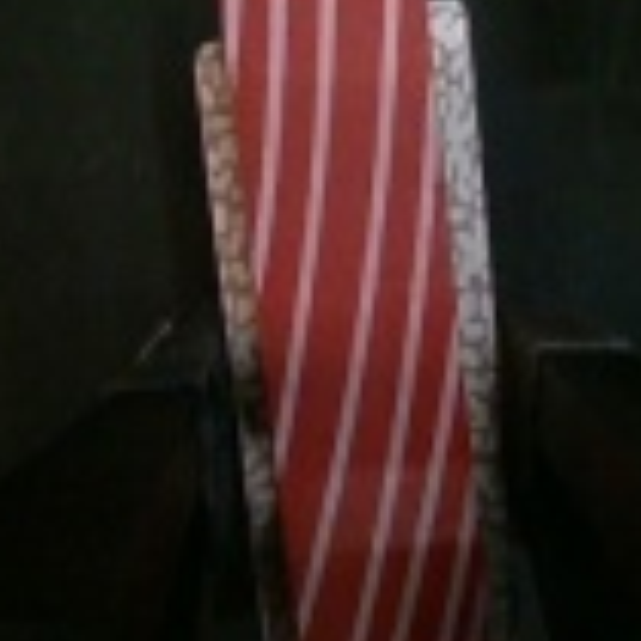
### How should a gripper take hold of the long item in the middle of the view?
Close the jaws gently and evenly on its two long sides.

### Which is farther from the spot the photo was taken from, pixel (112, 210) or the salmon sushi located at (344, 308)?
Pixel (112, 210)

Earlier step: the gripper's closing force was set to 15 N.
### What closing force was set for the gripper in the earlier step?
15 N

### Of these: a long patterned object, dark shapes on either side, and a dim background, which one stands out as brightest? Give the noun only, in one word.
Object

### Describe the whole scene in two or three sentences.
A long red object with pale pinkish stripes runs from the top of the view to the bottom, with speckled light-coloured edges on both sides. The surroundings are very dark, with black shapes to the left and right. The picture is blurry and dimly lit.

